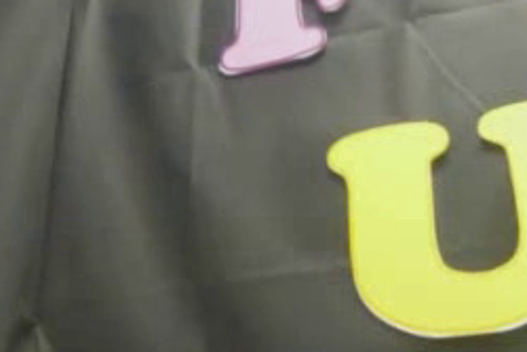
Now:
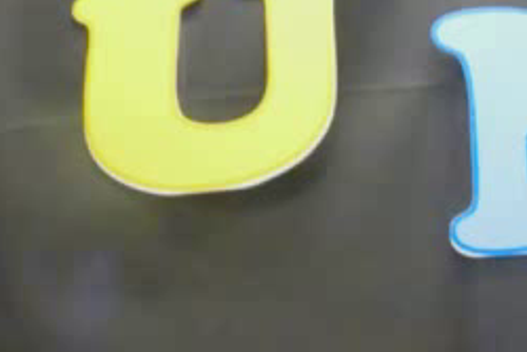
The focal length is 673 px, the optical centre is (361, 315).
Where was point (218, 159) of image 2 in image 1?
[482, 305]
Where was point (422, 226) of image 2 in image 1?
out of view
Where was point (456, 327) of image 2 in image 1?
out of view
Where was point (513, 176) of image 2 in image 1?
out of view
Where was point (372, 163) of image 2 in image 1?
out of view
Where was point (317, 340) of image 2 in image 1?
out of view
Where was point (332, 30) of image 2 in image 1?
out of view
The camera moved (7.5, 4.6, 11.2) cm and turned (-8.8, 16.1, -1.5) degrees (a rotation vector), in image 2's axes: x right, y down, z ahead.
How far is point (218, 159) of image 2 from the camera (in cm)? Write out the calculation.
Match in image 1: (482, 305)
Lens distortion: too large to triangulate
Estimated depth ≈ 71.6 cm
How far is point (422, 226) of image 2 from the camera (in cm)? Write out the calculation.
Match in image 1: out of view, so can't triangulate
Estimated depth ≈ 72.5 cm
